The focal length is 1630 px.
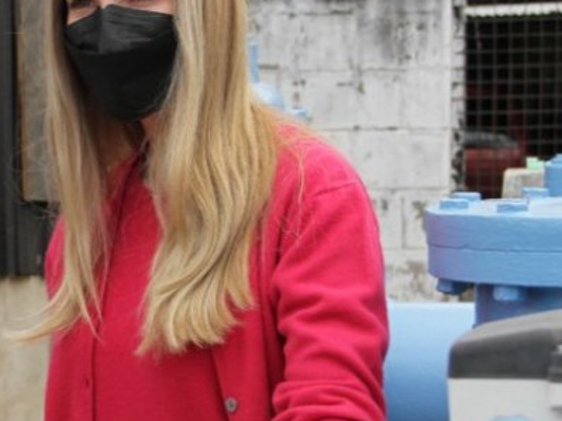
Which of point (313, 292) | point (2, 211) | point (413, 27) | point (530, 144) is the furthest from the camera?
point (530, 144)

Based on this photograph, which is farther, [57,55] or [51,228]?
[51,228]

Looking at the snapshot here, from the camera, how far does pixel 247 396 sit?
72.7 inches

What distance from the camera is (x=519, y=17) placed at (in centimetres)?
930

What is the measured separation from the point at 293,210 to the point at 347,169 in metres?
0.10

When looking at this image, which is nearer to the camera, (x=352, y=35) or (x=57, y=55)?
(x=57, y=55)

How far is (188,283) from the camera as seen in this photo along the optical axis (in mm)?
1853

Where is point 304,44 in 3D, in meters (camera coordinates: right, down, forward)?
(0.11, -0.79, 7.85)

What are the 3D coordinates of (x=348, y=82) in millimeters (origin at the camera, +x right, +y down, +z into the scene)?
(319, -604, 7755)

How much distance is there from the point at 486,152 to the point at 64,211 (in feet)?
23.7

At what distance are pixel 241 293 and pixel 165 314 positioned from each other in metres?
0.09

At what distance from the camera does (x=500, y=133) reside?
9286mm

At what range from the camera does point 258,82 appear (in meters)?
6.75

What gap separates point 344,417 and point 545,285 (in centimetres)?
34

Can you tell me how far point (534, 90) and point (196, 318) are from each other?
8001mm

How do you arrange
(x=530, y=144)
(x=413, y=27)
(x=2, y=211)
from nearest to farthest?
(x=2, y=211), (x=413, y=27), (x=530, y=144)

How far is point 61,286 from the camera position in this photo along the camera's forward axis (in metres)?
2.04

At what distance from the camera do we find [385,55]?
774cm

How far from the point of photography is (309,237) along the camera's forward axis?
72.3 inches

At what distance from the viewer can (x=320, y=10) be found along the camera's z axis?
307 inches

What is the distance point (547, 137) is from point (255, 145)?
768 centimetres

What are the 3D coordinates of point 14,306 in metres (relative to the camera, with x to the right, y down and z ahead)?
(-1.00, 0.36, 6.11)

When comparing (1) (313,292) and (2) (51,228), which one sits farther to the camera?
(2) (51,228)
